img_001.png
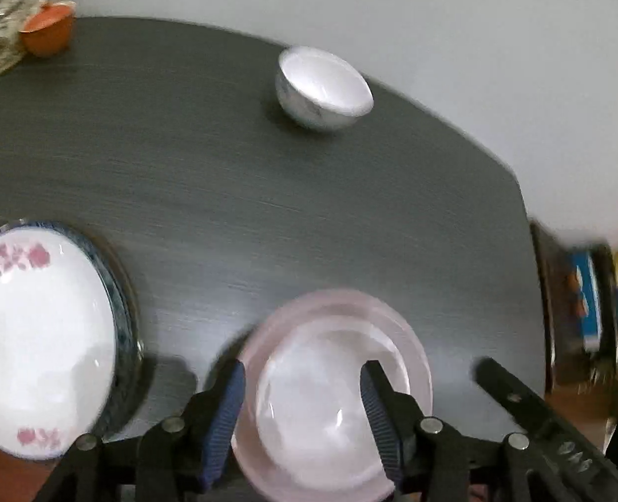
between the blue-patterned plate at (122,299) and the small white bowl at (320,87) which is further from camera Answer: The small white bowl
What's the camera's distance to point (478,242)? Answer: Around 0.417 m
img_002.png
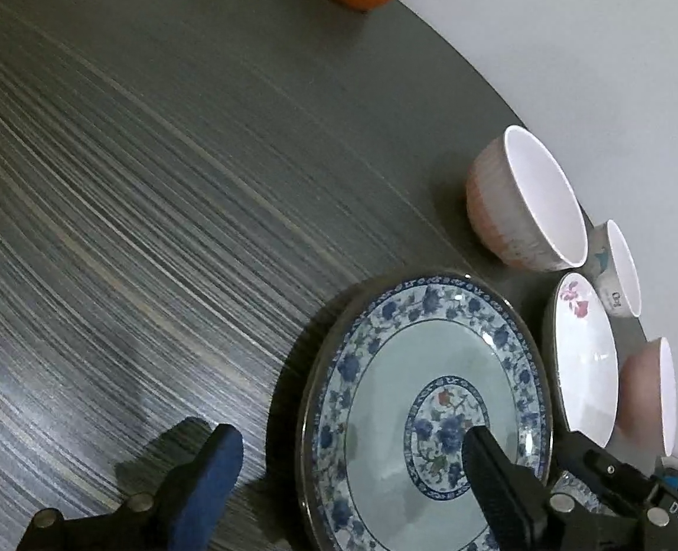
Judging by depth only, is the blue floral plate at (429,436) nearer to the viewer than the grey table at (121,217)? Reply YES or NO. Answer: NO
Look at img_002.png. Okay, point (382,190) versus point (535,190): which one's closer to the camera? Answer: Point (382,190)
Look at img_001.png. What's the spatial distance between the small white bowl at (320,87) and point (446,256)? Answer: Around 0.269 m
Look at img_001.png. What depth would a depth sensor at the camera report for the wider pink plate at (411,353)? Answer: Around 0.197 m
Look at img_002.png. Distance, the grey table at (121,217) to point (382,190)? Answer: Around 0.162 m
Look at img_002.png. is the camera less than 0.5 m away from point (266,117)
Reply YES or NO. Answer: YES
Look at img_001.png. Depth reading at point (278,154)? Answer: Around 0.314 m
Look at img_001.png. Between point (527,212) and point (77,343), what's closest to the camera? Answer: Point (77,343)
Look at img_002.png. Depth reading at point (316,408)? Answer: Around 0.157 m
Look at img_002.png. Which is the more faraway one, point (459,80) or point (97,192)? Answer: Point (459,80)
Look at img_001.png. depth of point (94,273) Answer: Around 0.169 m
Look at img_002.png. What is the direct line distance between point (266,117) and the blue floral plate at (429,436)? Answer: Around 0.217 m
